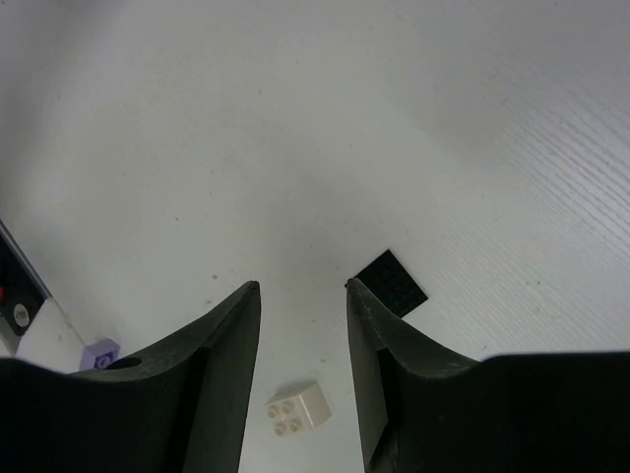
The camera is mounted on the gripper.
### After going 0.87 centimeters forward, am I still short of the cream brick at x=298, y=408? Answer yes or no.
yes

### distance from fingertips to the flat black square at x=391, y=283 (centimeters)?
16.7 centimeters

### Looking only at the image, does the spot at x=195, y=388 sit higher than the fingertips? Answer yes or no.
no

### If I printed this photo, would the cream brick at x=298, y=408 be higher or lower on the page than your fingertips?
lower

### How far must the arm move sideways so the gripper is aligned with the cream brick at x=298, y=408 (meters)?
left 0.010 meters

